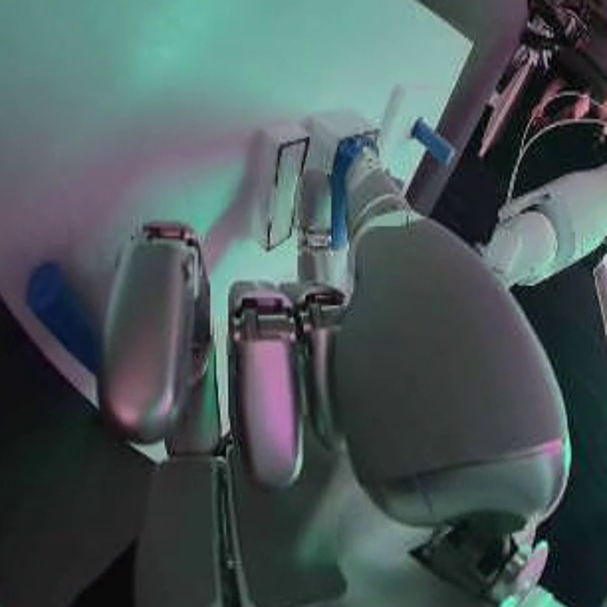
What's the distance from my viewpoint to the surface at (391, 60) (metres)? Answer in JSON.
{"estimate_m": 0.133}
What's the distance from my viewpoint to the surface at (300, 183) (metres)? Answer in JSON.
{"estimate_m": 0.125}
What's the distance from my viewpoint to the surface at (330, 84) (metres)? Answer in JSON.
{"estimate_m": 0.115}
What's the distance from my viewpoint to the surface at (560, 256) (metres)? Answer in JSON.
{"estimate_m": 0.261}
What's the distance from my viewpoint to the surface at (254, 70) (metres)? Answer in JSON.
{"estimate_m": 0.086}
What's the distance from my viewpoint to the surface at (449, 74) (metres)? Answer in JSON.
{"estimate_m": 0.203}
